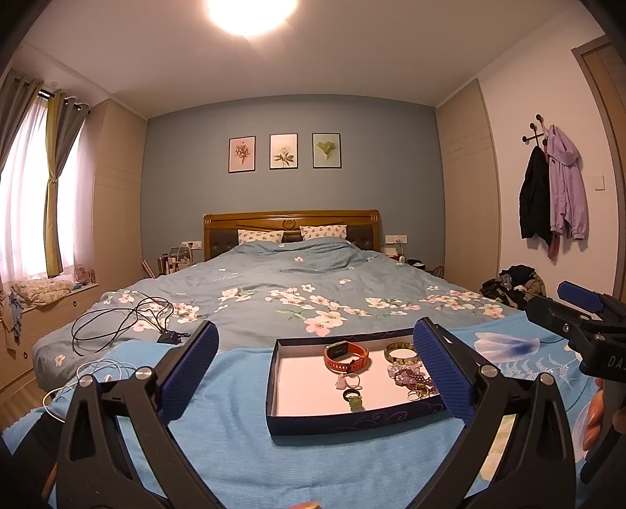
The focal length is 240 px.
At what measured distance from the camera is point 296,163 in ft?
7.802

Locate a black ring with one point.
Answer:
(349, 394)

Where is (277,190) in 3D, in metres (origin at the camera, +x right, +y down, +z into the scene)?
(-0.385, -0.640, 2.400)

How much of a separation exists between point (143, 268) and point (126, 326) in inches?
92.59

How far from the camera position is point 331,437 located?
198mm

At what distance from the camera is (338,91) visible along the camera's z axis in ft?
7.425

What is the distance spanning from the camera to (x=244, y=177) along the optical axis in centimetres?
236.9

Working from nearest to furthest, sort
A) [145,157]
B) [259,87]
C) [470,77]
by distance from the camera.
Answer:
[470,77], [259,87], [145,157]

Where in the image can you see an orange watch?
[346, 355]

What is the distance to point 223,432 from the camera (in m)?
0.195

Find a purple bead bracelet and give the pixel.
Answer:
(411, 374)

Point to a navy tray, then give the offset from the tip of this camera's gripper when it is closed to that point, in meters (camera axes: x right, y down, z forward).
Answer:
[352, 421], offset (0.038, 0.139, 0.073)

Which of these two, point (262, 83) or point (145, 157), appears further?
point (145, 157)

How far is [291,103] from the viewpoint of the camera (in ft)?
7.576

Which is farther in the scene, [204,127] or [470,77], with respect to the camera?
[204,127]

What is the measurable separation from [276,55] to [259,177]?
50.17 inches

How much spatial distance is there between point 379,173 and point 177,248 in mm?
2363

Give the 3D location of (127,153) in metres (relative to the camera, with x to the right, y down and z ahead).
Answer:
(-2.134, -1.125, 1.934)

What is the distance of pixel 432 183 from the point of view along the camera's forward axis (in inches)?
96.92

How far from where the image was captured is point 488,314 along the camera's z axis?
2.139 feet

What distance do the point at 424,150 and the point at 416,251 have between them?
1.188 meters

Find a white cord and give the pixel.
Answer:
(98,371)

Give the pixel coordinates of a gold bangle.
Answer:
(399, 351)
